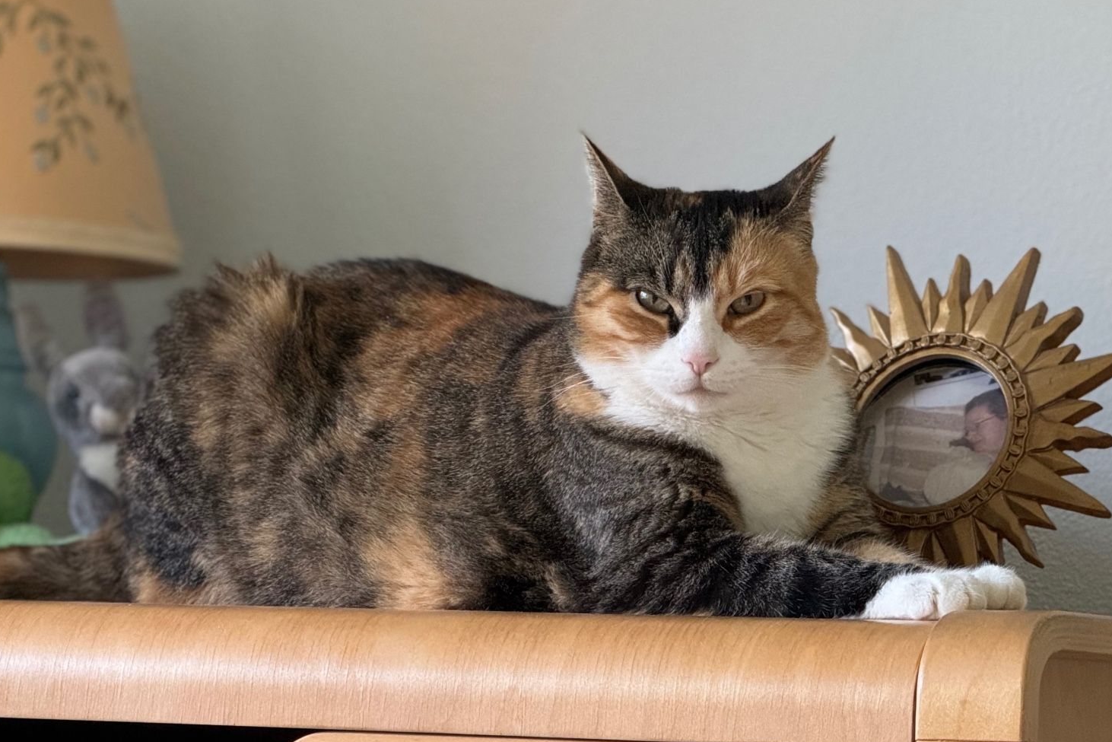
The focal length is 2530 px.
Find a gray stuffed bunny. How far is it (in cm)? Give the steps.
Position in the image: (87, 398)
Edges: (87, 282), (96, 529)
Size in pixels = √((96 - 87)² + (529 - 282)²) = 247 px
Actual size ≈ 12.9 cm
Distance from the camera = focal length × actual size / size in pixels = 2530 × 12.9 / 247 = 132.1 cm
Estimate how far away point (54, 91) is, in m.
1.341
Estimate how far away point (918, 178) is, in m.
1.250
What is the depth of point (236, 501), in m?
1.095
